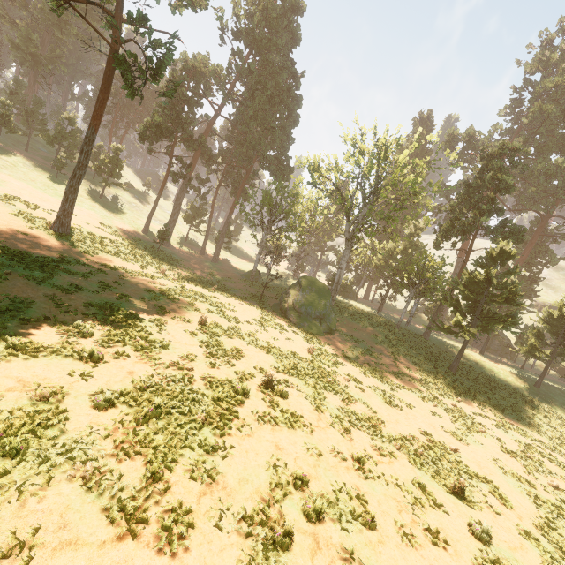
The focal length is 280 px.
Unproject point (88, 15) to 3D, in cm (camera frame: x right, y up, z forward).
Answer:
(-3888, 5359, 5669)

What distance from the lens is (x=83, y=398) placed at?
28.0 ft

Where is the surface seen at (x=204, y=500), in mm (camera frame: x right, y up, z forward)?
(-1929, -5396, 6977)

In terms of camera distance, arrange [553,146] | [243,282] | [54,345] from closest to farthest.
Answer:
[54,345] → [243,282] → [553,146]

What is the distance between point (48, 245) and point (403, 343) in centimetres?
3476

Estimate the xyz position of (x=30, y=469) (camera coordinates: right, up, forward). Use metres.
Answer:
(-5.42, -4.01, 6.07)

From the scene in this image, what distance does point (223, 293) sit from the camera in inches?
1130

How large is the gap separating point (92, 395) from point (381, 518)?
9.74m

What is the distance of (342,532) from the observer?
25.1ft

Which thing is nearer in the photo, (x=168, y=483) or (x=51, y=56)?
(x=168, y=483)

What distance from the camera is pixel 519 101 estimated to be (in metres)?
48.5

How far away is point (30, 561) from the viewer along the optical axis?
4.77 meters

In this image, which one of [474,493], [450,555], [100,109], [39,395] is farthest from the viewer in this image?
[100,109]

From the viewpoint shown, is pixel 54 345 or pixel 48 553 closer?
pixel 48 553

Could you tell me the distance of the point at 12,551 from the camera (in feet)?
15.7

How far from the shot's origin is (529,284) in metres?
47.3

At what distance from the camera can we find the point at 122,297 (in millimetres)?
16906

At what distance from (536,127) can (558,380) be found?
39904mm

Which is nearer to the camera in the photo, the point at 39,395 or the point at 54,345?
the point at 39,395

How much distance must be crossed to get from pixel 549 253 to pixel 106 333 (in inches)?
2425

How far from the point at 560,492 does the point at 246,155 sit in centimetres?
4442

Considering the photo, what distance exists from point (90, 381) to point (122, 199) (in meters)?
47.6

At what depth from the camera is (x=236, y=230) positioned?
63.2 metres
